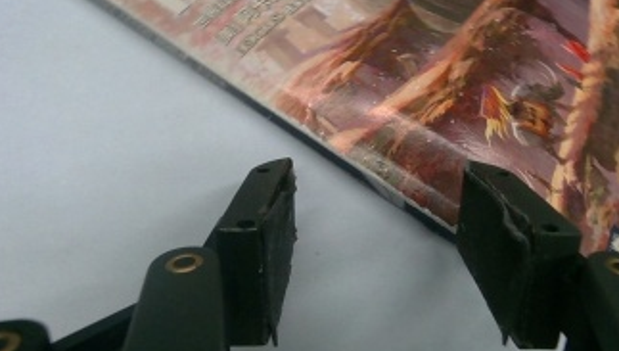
the point at x=489, y=79 z distance from camera (cm):
13.5
farther item, the point at x=135, y=200 vs the point at x=227, y=66:
point at x=227, y=66
deeper of the point at x=173, y=68 and the point at x=424, y=150:
point at x=173, y=68
depth of the point at x=137, y=257 (cm):
10.9
the point at x=246, y=248 camera range (cm):
7.0
est. distance the point at x=246, y=248 to the point at x=135, y=200 (cm):
5.9
